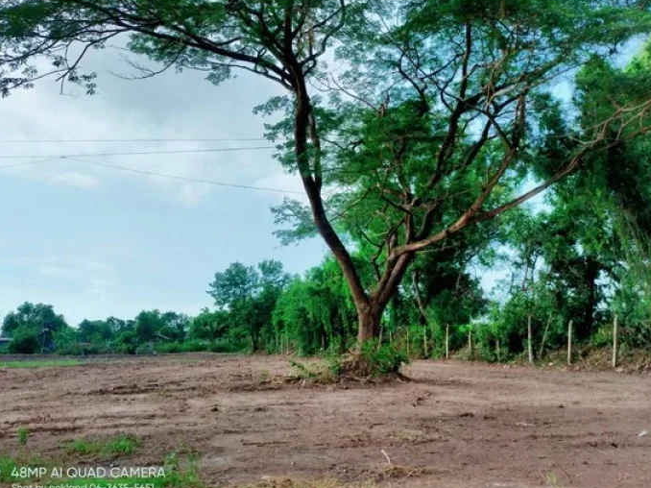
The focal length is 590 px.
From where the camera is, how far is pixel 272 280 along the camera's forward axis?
48555mm

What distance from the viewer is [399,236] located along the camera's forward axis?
1689 centimetres

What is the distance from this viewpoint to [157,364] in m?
23.7

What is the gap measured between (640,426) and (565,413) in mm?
1077

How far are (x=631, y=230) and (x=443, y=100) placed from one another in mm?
6050

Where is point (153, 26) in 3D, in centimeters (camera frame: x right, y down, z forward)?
(-307, -387, 1052)

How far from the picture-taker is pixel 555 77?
1152 centimetres

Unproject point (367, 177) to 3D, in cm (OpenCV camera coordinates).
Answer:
(96, -154, 1369)

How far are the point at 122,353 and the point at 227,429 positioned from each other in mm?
39103

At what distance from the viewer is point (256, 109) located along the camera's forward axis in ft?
45.2

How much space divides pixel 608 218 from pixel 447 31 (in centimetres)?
817

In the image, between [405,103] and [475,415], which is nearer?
[475,415]

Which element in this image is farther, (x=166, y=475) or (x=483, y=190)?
(x=483, y=190)

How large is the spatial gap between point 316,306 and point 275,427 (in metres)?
20.7

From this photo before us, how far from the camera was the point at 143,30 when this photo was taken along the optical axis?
10.5 m

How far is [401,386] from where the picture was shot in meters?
11.8

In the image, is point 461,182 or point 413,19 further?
point 461,182

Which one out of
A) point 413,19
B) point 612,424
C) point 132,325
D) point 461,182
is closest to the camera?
point 612,424

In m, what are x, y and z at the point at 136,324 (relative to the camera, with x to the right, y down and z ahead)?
(-17.68, 7.51, 55.64)

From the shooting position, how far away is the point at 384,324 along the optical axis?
87.4ft

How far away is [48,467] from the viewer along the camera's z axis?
4622 millimetres

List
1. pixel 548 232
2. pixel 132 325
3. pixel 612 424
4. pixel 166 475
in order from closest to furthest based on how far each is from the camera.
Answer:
1. pixel 166 475
2. pixel 612 424
3. pixel 548 232
4. pixel 132 325

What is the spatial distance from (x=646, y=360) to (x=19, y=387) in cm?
1468
